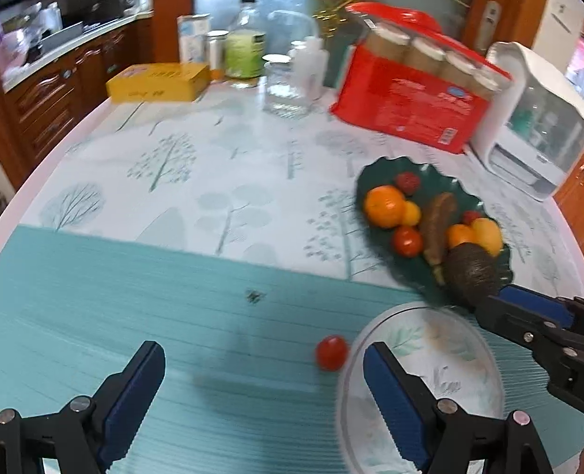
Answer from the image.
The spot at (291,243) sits 0.29 m from the camera.
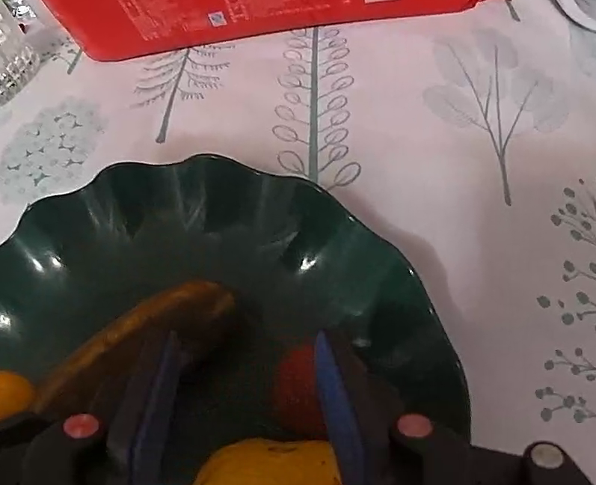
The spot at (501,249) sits 0.18 m from the camera.
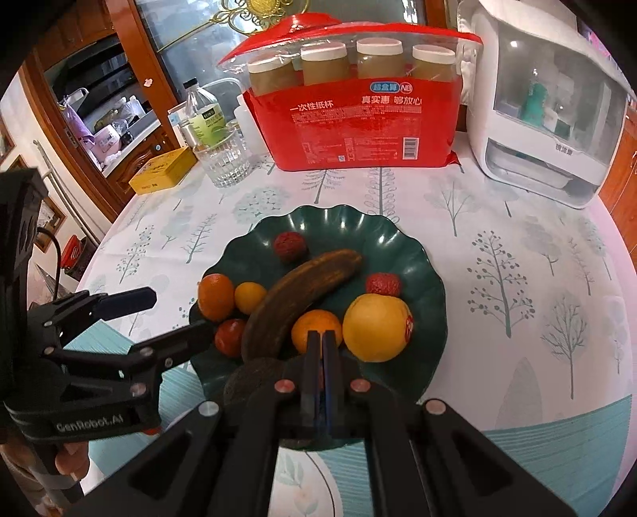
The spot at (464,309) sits 0.20 m from the camera.
